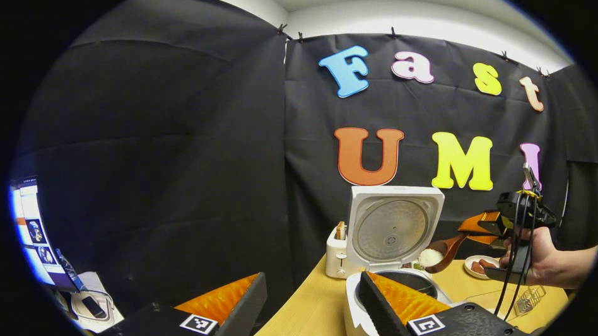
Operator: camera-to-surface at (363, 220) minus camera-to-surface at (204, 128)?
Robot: Approximately -252 mm.
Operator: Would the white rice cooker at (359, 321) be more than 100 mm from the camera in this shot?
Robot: Yep.
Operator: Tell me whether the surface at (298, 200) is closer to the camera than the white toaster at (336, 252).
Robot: Nope.
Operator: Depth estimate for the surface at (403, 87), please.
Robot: Approximately 814 mm.
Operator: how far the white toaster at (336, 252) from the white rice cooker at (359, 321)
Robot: Approximately 358 mm.
